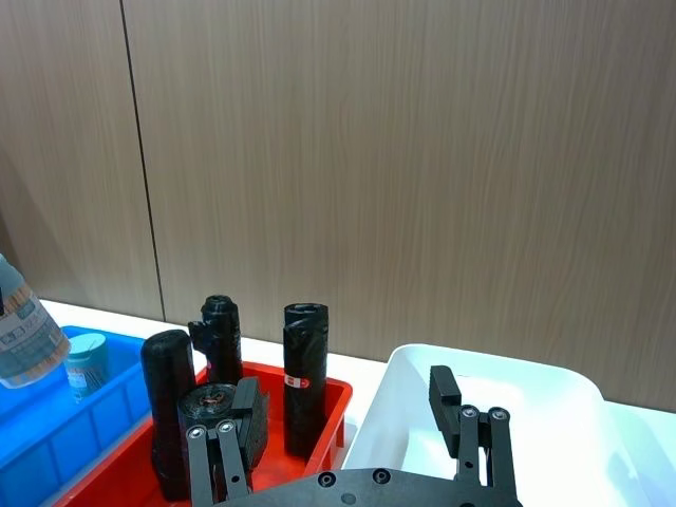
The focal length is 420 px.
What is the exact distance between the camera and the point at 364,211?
572mm

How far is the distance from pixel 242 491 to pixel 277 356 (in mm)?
541

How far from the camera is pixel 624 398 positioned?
53.7 cm

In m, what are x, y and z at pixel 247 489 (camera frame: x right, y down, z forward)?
(-0.026, 0.068, 0.120)

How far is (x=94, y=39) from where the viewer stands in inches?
24.46

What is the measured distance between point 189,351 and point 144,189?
402 mm

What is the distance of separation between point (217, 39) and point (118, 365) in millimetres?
464

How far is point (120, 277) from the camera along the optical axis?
29.19 inches

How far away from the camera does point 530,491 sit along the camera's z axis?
1.337 feet

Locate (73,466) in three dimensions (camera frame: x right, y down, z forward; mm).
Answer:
(-267, 216, 418)

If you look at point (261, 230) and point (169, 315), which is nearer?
point (261, 230)

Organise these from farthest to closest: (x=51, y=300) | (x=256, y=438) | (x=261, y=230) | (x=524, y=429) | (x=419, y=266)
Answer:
(x=51, y=300) → (x=261, y=230) → (x=419, y=266) → (x=524, y=429) → (x=256, y=438)

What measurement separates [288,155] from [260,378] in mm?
301

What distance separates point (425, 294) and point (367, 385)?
15.1 cm

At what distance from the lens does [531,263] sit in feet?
1.712

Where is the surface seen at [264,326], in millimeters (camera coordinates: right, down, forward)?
(-117, 119, 681)

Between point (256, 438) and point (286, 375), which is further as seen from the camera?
point (286, 375)

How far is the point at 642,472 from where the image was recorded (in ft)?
1.448

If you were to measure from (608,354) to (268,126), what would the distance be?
0.540m

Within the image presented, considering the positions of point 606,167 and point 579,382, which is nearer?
point 579,382

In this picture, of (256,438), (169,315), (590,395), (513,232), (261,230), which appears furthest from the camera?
(169,315)

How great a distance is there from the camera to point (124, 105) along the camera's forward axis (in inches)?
25.21

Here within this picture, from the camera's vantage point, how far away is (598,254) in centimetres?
49.3
